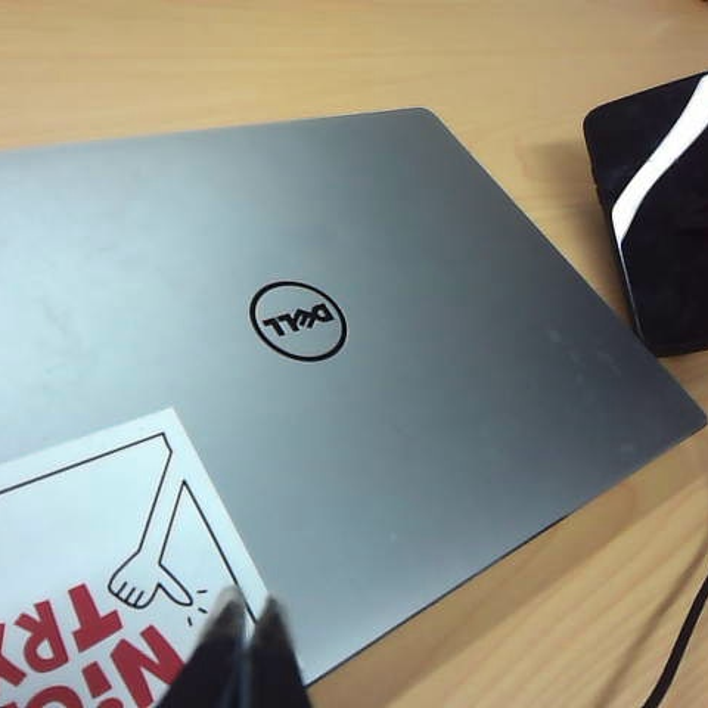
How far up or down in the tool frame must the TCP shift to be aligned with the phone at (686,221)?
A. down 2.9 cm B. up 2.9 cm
A
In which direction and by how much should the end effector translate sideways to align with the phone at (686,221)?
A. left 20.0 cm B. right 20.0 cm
B
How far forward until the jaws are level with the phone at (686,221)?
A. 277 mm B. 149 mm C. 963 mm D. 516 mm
A
